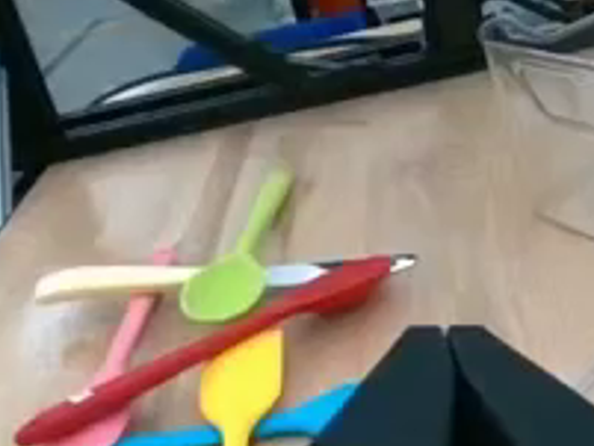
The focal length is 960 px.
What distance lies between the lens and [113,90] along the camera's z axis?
93.2 cm

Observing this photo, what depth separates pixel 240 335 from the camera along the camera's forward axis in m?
0.465

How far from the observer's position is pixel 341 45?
0.862m

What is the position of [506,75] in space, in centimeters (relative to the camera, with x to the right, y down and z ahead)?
(10.9, -7.6, 48.8)

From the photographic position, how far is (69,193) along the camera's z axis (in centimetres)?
75.4

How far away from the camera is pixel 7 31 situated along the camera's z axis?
0.772m

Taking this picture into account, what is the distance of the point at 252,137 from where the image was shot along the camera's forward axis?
757 millimetres

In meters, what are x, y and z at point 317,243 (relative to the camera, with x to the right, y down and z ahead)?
(0.013, 0.012, 0.568)

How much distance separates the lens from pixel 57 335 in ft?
1.801

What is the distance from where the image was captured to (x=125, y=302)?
561mm

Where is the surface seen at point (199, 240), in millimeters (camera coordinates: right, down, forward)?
(-61, 11, 614)

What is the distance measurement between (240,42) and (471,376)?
698mm

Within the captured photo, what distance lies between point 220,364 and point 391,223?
15.9 centimetres

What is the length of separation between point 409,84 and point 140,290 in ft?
1.053

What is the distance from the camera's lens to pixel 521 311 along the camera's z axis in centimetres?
45.2

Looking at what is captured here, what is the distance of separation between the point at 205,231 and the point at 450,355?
21.02 inches
